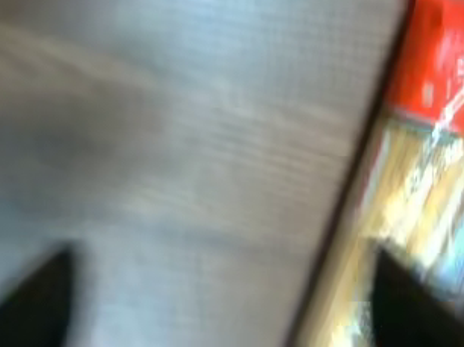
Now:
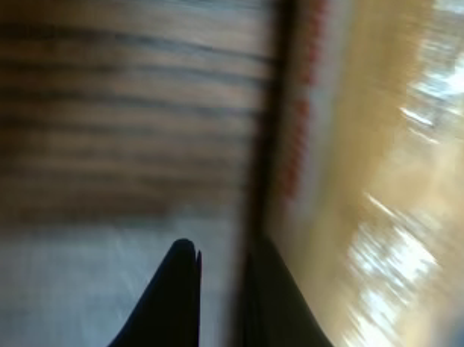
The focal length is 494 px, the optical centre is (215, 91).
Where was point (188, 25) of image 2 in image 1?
[325, 135]
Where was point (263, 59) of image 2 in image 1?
[348, 153]
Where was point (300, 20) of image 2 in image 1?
[368, 142]
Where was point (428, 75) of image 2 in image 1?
[412, 171]
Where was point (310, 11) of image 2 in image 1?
[373, 140]
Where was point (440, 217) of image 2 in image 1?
[409, 222]
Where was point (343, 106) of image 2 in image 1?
[381, 177]
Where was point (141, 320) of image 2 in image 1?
on the gripper
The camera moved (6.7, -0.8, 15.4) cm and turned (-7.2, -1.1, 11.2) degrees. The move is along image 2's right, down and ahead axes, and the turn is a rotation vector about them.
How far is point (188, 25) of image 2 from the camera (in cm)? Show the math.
In image 1: (325, 135)
Lens distortion: small
Corrected for the turn = (325, 135) rotated by (7.2, 1.1, -11.2) degrees = (335, 50)
Disparity in x = 335 - 188 = 147 px
Pixels from centre = 335 - 215 = 120 px
Depth = (focal length * move right - pixels from centre * move ahead) / disparity = (494 * 6.7 - 120 * 15.4) / 147 = (3309.8 - 1848) / 147 = 1461.8 / 147 = 9.9 cm
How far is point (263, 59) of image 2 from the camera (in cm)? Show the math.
In image 1: (348, 153)
Lens distortion: small
Corrected for the turn = (348, 153) rotated by (7.2, 1.1, -11.2) degrees = (361, 63)
Disparity in x = 361 - 263 = 98 px
Pixels from centre = 361 - 215 = 146 px
Depth = (focal length * move right - pixels from centre * move ahead) / disparity = (494 * 6.7 - 146 * 15.4) / 98 = (3309.8 - 2248.4) / 98 = 1061.4 / 98 = 10.8 cm
